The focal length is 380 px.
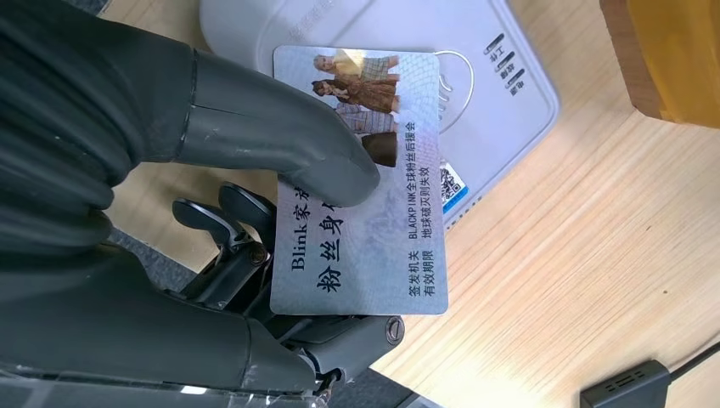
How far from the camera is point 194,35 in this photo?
0.174 metres

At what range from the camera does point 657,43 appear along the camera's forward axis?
191 mm

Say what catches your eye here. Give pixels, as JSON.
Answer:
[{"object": "ID card", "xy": [374, 195]}, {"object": "white card reader", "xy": [527, 93]}]
